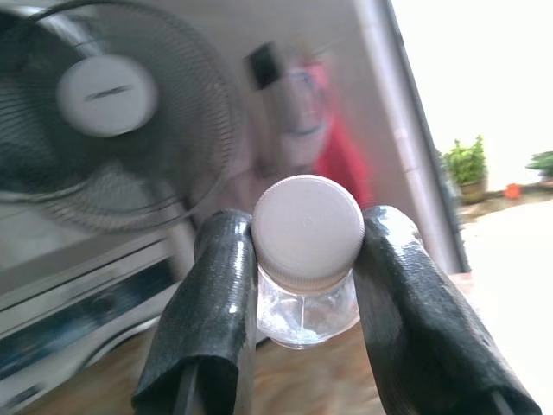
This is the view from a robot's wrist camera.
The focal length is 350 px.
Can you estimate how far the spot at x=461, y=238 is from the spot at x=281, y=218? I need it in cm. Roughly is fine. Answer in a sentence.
The direct distance between the spot at x=281, y=218 and the spot at x=461, y=238 works out to 79 centimetres.

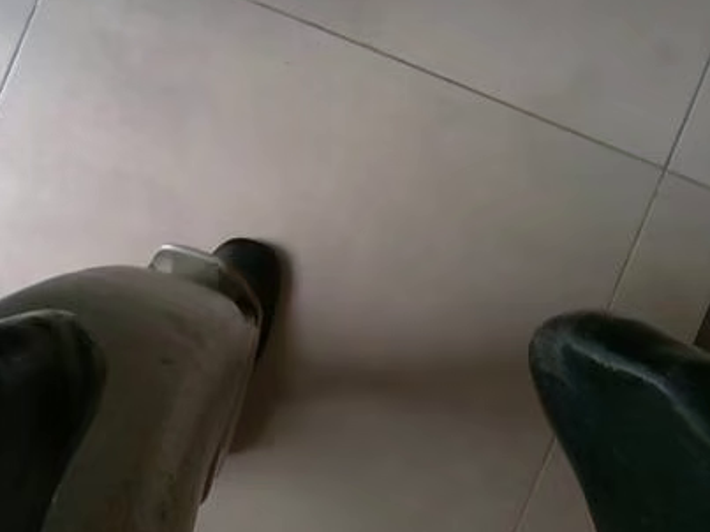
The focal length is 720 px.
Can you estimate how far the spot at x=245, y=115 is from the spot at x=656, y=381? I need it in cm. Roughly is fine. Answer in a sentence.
The direct distance between the spot at x=656, y=381 and the spot at x=245, y=115 works out to 59 centimetres.

